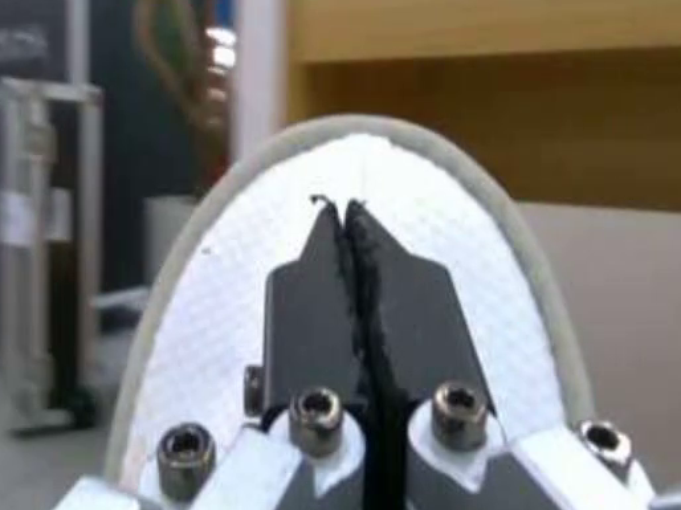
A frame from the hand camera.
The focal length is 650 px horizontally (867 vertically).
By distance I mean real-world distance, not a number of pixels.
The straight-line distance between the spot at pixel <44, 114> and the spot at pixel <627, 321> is one hundred forty centimetres.
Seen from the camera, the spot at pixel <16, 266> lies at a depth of one hundred sixty-one centimetres.
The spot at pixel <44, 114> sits one hundred sixty-three centimetres from the camera.
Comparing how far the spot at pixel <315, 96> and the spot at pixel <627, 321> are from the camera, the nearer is the spot at pixel <315, 96>.
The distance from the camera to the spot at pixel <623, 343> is one hundred fifteen centimetres.
